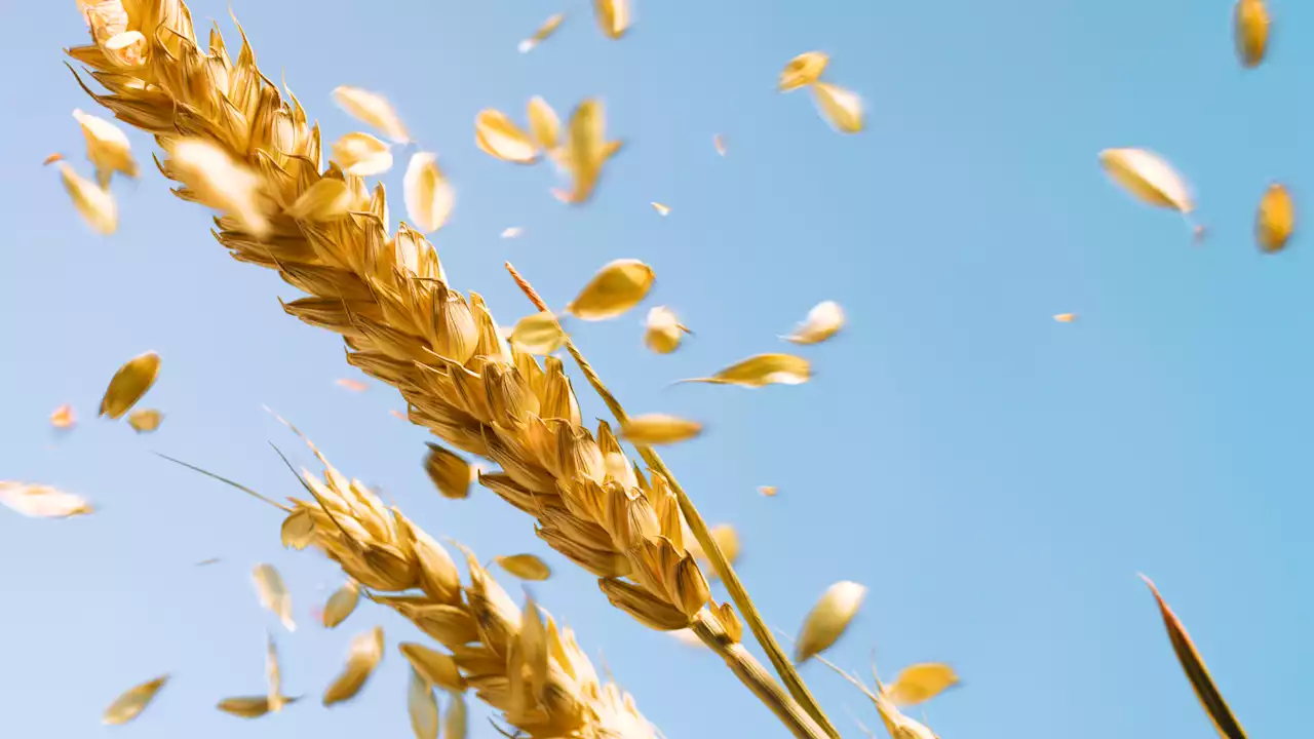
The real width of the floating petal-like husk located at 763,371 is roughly 0.3cm.
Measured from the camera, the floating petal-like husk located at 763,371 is 12.5cm away.
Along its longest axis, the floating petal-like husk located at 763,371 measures 1.4cm.
